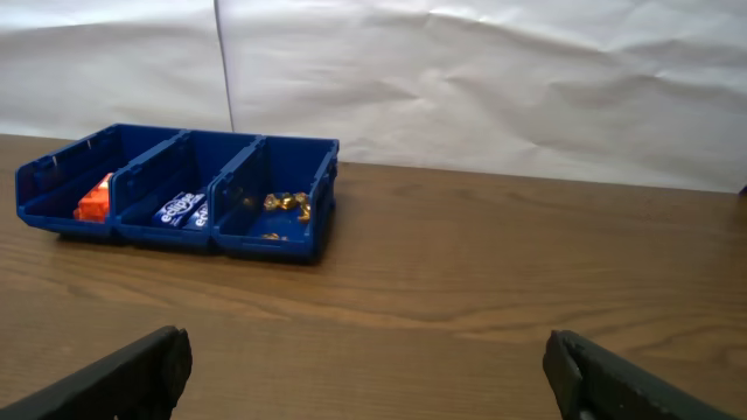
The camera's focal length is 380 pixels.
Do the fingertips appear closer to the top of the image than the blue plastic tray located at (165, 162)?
no
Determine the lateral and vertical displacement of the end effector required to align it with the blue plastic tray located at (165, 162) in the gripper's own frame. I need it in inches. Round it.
left: 10, down: 3
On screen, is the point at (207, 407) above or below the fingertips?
below
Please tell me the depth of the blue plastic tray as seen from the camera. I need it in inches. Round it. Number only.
17
